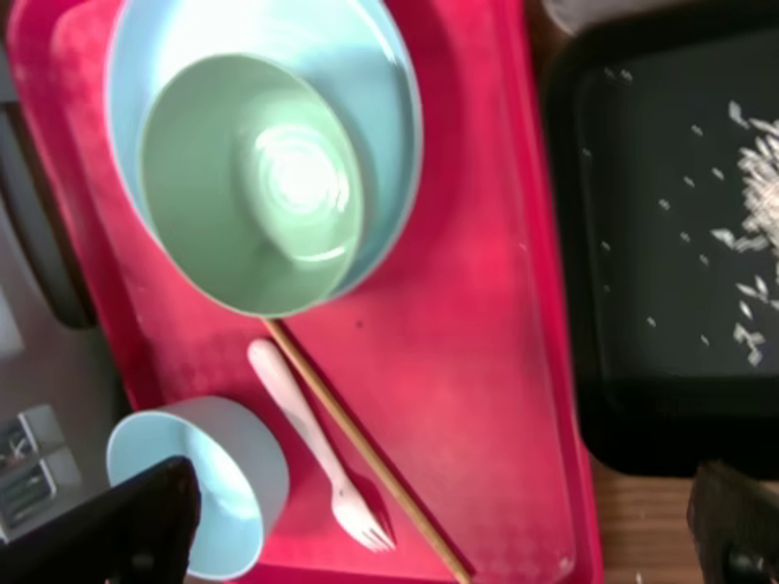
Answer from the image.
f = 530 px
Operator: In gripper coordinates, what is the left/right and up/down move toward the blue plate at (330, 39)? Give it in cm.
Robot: Left: 5.5 cm; up: 7.6 cm.
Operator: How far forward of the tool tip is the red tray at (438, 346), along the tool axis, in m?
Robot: 0.175 m.
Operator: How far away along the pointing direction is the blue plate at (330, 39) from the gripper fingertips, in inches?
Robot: 8.1 in.
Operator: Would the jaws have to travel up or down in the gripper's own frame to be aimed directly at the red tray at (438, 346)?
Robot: Down.
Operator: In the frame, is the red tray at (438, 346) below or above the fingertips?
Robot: Above.
